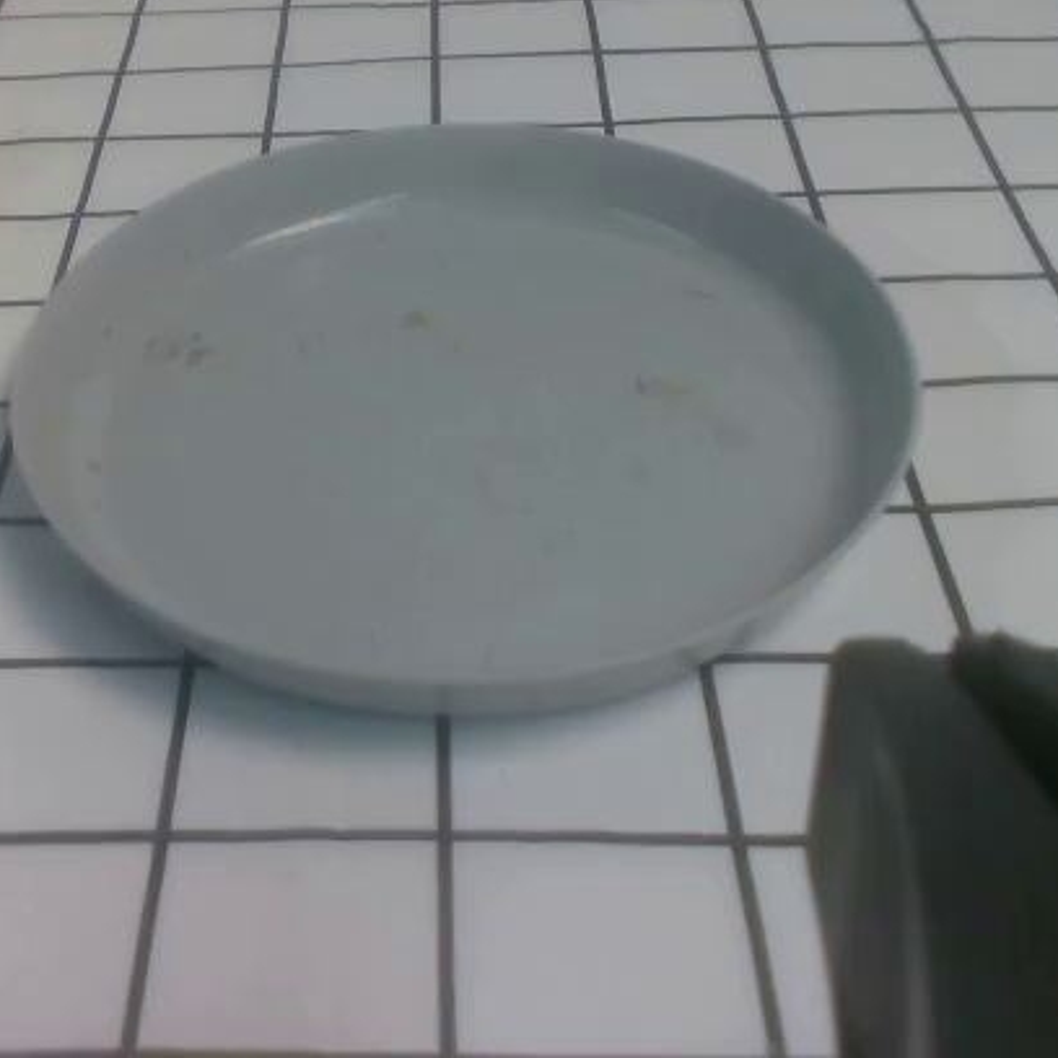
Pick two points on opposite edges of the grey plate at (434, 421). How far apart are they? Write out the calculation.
Physical size: about 18.3 cm
Edge pixels: (11, 420), (914, 420)
Size in pixels = 914 - 11 = 903 px
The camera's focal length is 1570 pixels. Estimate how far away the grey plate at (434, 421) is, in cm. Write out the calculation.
Distance = focal length * physical size / size in pixels = 1570 * 18.3 / 903 = 31.8 cm
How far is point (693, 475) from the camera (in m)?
0.325
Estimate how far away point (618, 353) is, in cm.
35.8
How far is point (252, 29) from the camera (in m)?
0.494
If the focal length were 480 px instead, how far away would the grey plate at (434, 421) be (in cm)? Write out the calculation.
Distance = focal length * physical size / size in pixels = 480 * 18.3 / 903 = 9.7 cm
